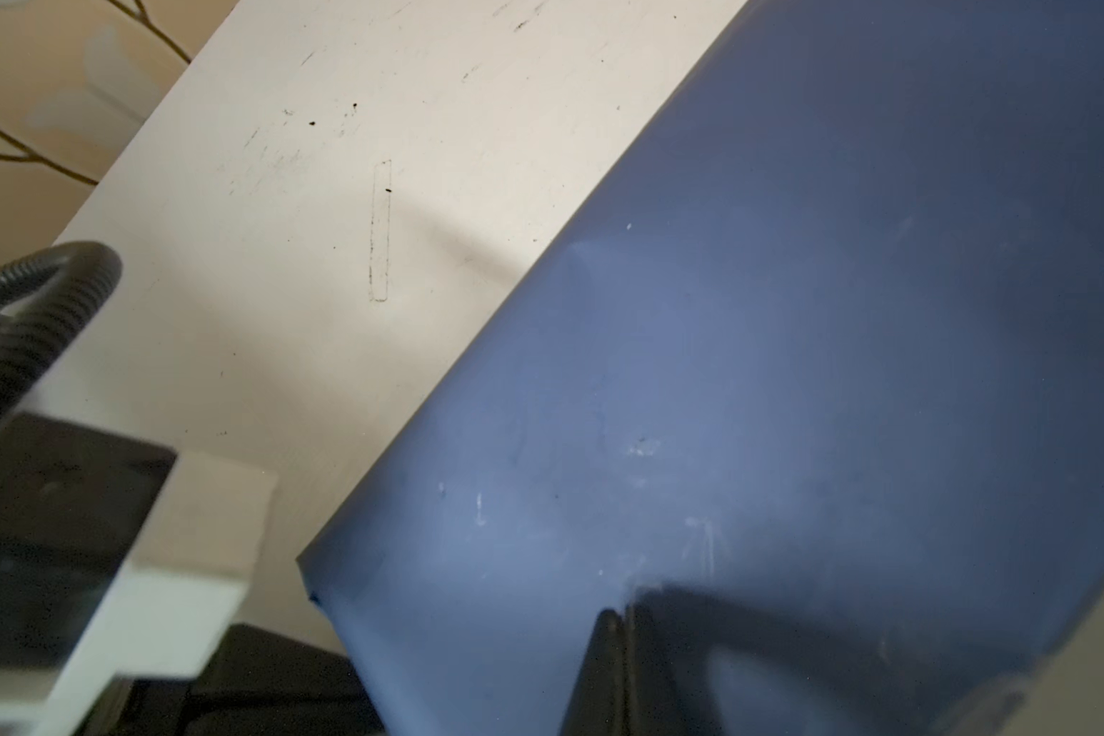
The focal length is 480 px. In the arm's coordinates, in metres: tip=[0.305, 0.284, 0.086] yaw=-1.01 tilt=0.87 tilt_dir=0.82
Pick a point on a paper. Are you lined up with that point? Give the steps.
Paper: pixel (812, 316)
Going straight down, the gripper lands at: (618, 635)
Error right in the picture ≈ 0.043 m
Error up in the picture ≈ 0.057 m
Picture right, in the arm's axes = (cos(yaw), sin(yaw)) = (cos(-1.01), sin(-1.01)) = (0.532, -0.847)
Picture up, in the arm's axes = (-sin(yaw), cos(yaw)) = (0.847, 0.532)
Move = error right · picture right + error up · picture up = 0.043 · (0.532, -0.847) + 0.057 · (0.847, 0.532) = (0.071, -0.006) m
Target = tip + move = (0.305, 0.284) + (0.071, -0.006) = (0.376, 0.278) m
Length of the move = √(0.071² + (-0.006)²) = 0.071 m
Lined up (within 0.02 m)? 0.071 ≥ 0.02, so no
